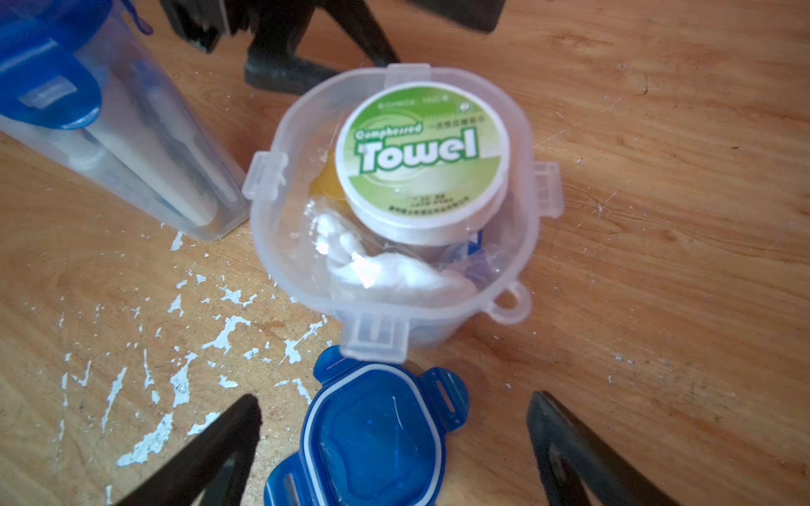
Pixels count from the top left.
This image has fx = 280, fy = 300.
Forward gap along the tool axis between gripper tips and the green-and-white towel tin at (423, 161)? Use inches. Number only.
1.2
In 3D, how far are the fingertips from the loose lid at (372, 442)? Use inches. Number only.
3.4
sideways + vertical offset from gripper axis to the green-and-white towel tin at (423, 161)
Use inches. Number only. Count left and up as positive.
(-0.3, 2.8)
